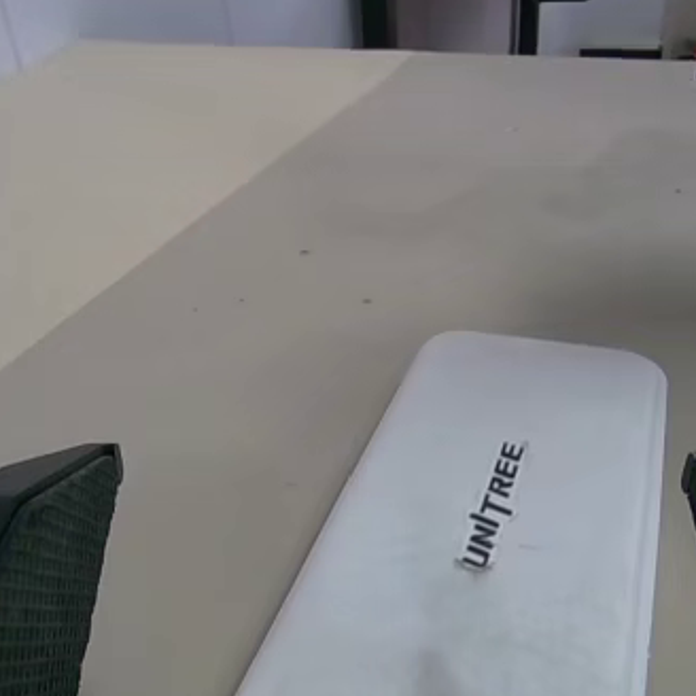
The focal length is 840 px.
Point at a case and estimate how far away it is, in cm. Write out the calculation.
Pixel: (478, 612)
Endpoints: (277, 614), (647, 647)
Apparent size = √((647 - 277)² + (647 - 614)²) = 371 px
Actual size ≈ 8.1 cm
Distance from the camera = focal length × actual size / apparent size = 840 × 8.1 / 371 = 18.3 cm
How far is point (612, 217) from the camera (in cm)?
42.5
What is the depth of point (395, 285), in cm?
38.1
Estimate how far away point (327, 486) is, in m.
0.271
